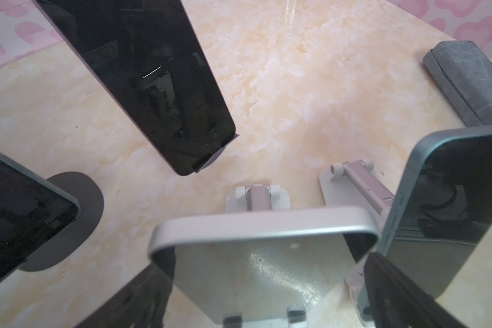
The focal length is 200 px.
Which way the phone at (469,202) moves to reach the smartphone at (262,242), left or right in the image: left.
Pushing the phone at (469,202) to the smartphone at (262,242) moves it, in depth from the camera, closer
